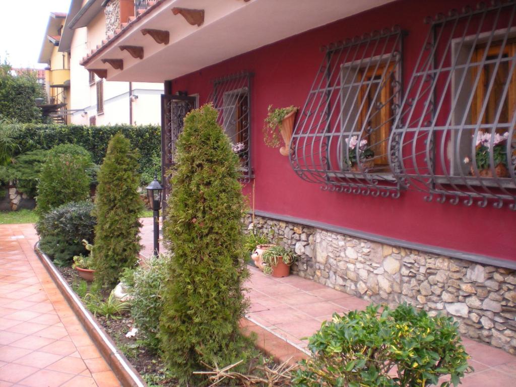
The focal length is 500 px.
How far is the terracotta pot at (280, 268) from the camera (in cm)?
663.3
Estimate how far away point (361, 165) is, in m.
5.492
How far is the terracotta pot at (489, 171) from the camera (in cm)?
394.9
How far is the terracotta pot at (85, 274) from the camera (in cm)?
697.3
